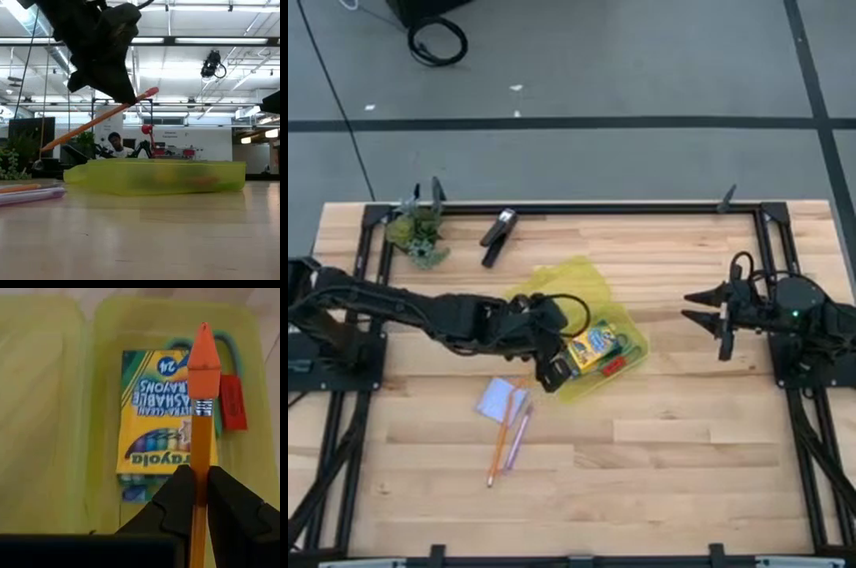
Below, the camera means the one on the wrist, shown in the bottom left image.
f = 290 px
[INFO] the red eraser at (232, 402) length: 4.8 cm
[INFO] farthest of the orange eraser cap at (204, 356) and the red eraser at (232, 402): the red eraser
